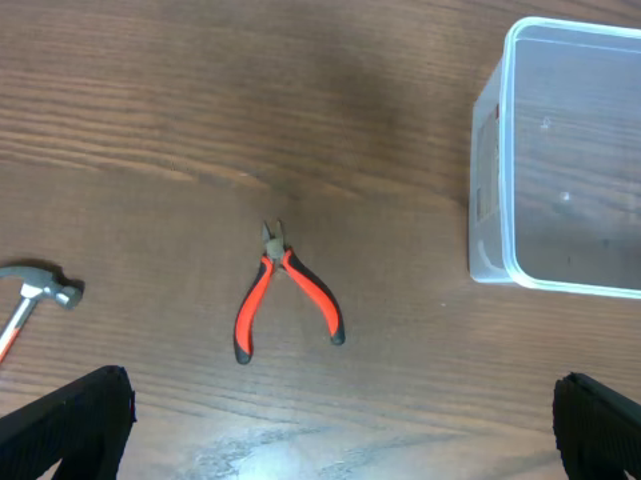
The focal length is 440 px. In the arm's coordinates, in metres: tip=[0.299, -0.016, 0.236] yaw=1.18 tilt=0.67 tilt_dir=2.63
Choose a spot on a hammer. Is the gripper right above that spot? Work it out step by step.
Hammer: pixel (40, 287)
Going straight down, the gripper lands at: (313, 350)
Offset right in the image ~ -0.201 m
Offset up in the image ~ 0.044 m
Image right, in the arm's axes = (cos(yaw), sin(yaw)) = (cos(1.18), sin(1.18)) = (0.381, 0.925)
Image up, in the arm's axes = (-sin(yaw), cos(yaw)) = (-0.925, 0.381)
Move = offset right * image right + offset up * image up = -0.201 * (0.381, 0.925) + 0.044 * (-0.925, 0.381) = (-0.117, -0.169) m
Goal = tip + move = (0.299, -0.016) + (-0.117, -0.169) = (0.182, -0.185) m
Distance to move = sqrt((-0.117)**2 + (-0.169)**2) = 0.206 m
Lined up (within 0.02 m)? 0.206 >= 0.02, so no
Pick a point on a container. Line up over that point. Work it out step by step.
Container: pixel (618, 186)
Going straight down, the gripper lands at: (313, 350)
Offset right in the image ~ 0.268 m
Offset up in the image ~ 0.142 m
Image right, in the arm's axes = (cos(yaw), sin(yaw)) = (cos(1.18), sin(1.18)) = (0.381, 0.925)
Image up, in the arm's axes = (-sin(yaw), cos(yaw)) = (-0.925, 0.381)
Move = offset right * image right + offset up * image up = 0.268 * (0.381, 0.925) + 0.142 * (-0.925, 0.381) = (-0.029, 0.302) m
Goal = tip + move = (0.299, -0.016) + (-0.029, 0.302) = (0.270, 0.286) m
Distance to move = sqrt((-0.029)**2 + 0.302**2) = 0.303 m
Lined up before moving (within 0.02 m)? 0.303 >= 0.02, so no
